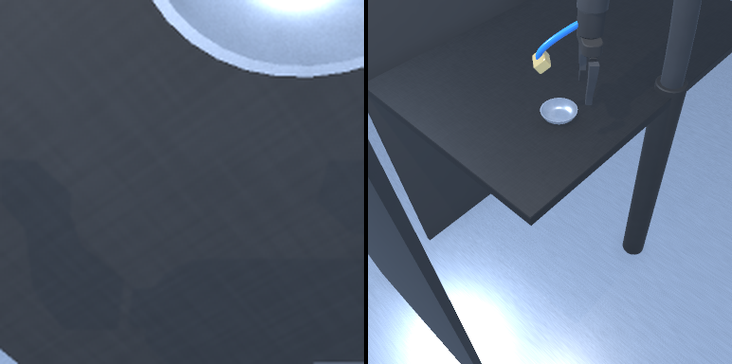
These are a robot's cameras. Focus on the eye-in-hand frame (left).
Operator: Find the distance between the surface at <191, 343> and the camera. Use inches. Leave out the unit.
Robot: 11.5
Operator: What's the distance to the surface at <6, 129> from the camera position? Use inches. Leave out the unit.
Robot: 9.0
Operator: Find the distance between the surface at <102, 265> and the surface at <6, 129>. Use inches. Leave out the unit.
Robot: 2.5
